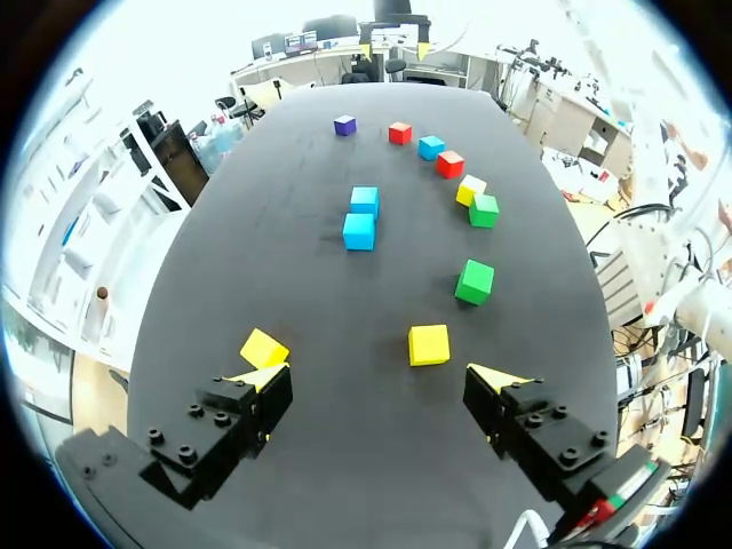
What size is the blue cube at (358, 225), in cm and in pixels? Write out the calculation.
Actual span ≈ 4.1 cm
Opposite edges: (358, 213), (358, 249)
Span in pixels = 249 - 213 = 36 px
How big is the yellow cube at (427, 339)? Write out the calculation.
Actual span ≈ 3.2 cm
Opposite edges: (427, 326), (429, 364)
Span in pixels = √((429 - 427)² + (364 - 326)²) = 38 px
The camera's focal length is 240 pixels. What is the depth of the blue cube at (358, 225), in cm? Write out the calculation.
Depth = focal length · actual span / span in pixels = 240 · 4.1 / 36 = 27.3 cm
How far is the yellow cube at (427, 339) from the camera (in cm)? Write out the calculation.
Depth = focal length · actual span / span in pixels = 240 · 3.2 / 38 = 20.2 cm
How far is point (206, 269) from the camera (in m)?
0.270
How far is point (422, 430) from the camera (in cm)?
18.1
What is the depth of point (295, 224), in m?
0.297
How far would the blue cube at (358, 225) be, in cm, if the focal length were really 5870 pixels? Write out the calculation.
Depth = focal length · actual span / span in pixels = 5870 · 4.1 / 36 = 668.5 cm
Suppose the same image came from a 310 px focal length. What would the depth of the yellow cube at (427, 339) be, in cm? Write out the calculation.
Depth = focal length · actual span / span in pixels = 310 · 3.2 / 38 = 26.1 cm
